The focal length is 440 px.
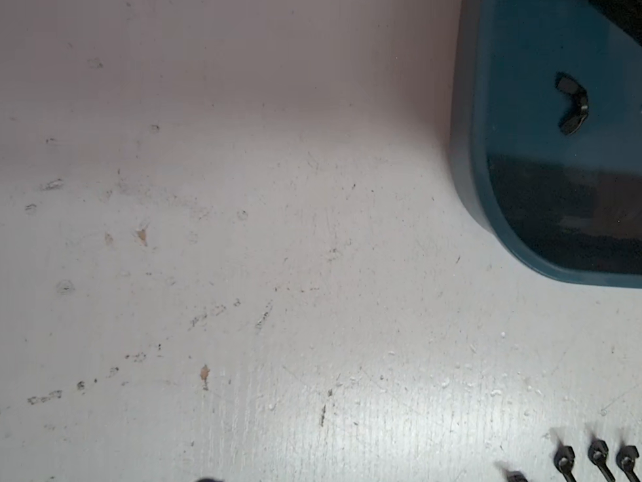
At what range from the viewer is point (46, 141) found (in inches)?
8.07

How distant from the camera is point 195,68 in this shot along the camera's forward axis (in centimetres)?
20.3

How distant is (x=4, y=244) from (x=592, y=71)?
26.9 centimetres

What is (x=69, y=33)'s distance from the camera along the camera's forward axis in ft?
0.660

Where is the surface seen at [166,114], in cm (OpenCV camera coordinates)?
(-5.9, -4.8, 20.4)

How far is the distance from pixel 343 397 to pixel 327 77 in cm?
14.1

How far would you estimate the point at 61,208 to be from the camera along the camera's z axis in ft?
0.681

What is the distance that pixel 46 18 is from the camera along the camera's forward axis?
0.659 ft

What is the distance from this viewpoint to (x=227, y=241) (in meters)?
0.209

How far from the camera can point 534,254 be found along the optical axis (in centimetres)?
14.6

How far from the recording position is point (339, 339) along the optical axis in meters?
0.215

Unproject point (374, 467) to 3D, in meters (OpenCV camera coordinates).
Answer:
(0.028, 0.108, 0.222)

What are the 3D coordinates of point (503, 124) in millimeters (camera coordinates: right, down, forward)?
(90, -54, 203)

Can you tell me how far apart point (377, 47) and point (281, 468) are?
7.51 inches

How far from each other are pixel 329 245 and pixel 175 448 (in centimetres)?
11.0

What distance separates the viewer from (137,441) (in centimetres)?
21.8

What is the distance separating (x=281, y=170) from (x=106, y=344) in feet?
0.327

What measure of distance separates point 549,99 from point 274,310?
16.5 centimetres
